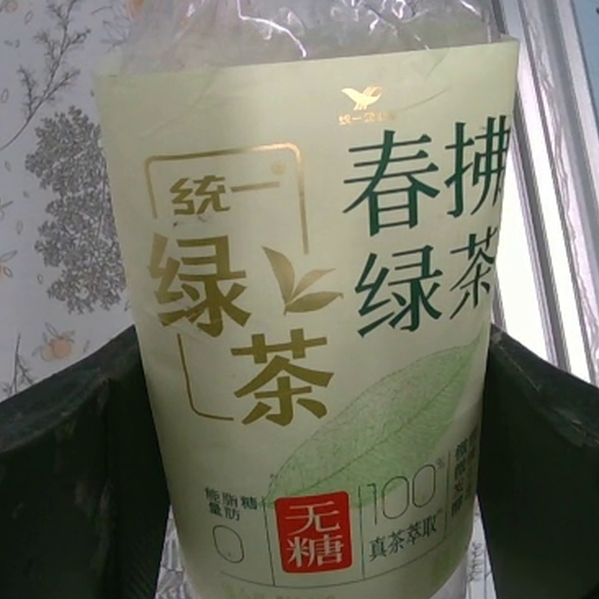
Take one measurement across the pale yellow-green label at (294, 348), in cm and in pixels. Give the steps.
Physical size ≈ 5.5 cm
Edges: (145, 361), (487, 332)
Size in pixels = √((487 - 145)² + (361 - 332)²) = 343 px
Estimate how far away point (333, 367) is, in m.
0.09
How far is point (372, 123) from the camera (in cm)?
8.3
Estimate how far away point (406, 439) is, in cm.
9.9
